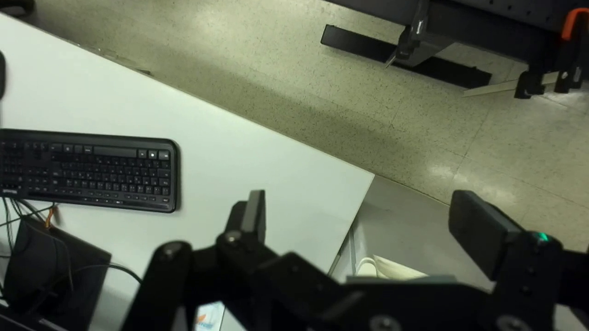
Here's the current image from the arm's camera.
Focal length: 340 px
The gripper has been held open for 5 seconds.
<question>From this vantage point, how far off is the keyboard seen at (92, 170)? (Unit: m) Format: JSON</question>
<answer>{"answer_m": 0.786}</answer>
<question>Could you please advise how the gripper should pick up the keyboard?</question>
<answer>Grip it gently by an edge and avoid pressing the keys.</answer>
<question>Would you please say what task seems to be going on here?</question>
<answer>Moving the gripper near a desk</answer>
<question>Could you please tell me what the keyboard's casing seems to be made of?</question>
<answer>It seems to be made of black plastic.</answer>
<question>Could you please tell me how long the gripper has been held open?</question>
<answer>5 seconds</answer>
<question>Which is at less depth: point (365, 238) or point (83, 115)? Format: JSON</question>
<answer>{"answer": "point (365, 238)"}</answer>
